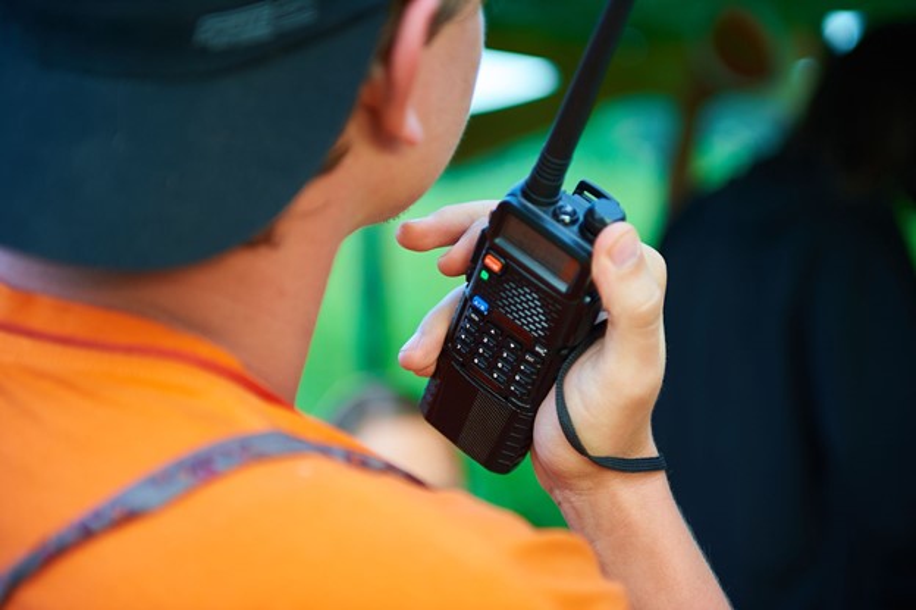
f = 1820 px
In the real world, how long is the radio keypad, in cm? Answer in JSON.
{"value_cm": 4.6}
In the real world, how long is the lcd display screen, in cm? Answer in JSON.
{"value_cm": 3.9}
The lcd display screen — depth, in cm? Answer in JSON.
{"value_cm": 80.4}
